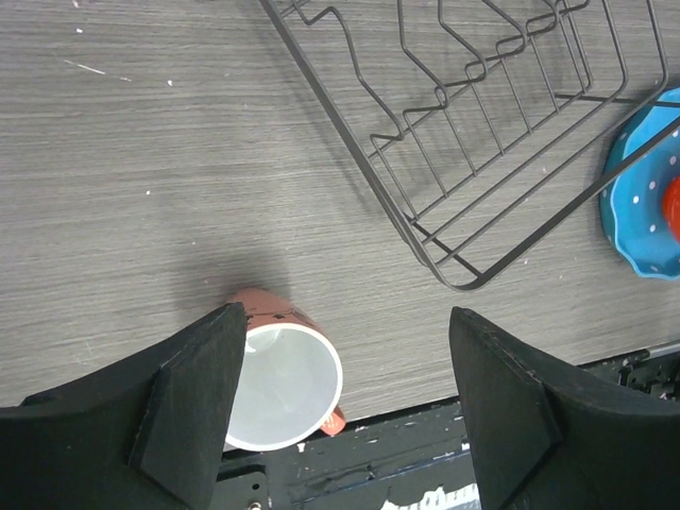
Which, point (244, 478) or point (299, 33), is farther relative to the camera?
point (244, 478)

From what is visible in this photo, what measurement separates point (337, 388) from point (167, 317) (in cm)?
14.4

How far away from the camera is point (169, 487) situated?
0.090 metres

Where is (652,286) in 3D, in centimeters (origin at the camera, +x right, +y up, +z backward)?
(34.8, -3.5, -49.5)

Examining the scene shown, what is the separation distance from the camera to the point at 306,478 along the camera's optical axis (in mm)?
411

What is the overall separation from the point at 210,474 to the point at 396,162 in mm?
289

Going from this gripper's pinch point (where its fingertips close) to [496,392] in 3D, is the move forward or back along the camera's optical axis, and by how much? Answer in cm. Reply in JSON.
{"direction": "back", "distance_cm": 4.9}

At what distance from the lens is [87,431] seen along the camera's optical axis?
0.063 m

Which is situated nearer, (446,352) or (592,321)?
(446,352)

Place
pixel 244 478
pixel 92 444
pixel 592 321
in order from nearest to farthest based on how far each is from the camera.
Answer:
pixel 92 444
pixel 244 478
pixel 592 321

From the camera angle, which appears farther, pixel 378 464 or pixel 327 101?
pixel 378 464

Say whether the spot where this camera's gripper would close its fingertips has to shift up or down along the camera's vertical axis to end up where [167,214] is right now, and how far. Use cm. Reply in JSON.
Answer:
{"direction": "up", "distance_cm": 4.7}

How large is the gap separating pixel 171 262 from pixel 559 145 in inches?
13.59

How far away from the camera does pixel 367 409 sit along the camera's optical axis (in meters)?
0.416

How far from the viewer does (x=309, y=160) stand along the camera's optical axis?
0.341 metres

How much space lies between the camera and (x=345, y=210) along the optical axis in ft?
1.182

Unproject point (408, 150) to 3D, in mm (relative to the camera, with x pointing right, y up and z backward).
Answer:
(55, 83, -363)

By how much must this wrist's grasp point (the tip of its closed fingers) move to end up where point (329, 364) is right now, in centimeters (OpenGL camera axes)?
(-0.7, -4.7, -12.4)

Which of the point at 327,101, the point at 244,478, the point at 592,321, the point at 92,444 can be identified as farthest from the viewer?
the point at 592,321

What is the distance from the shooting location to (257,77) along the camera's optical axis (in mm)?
315

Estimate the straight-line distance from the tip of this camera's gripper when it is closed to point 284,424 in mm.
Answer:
161

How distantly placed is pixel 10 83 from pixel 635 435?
34.1 centimetres

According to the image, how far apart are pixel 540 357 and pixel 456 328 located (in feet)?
0.139

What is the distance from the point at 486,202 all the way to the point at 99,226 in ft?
0.996

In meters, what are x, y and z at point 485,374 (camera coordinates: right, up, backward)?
(0.035, -0.029, -0.110)

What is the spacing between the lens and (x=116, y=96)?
0.292 meters

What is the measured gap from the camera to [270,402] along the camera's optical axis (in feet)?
0.954
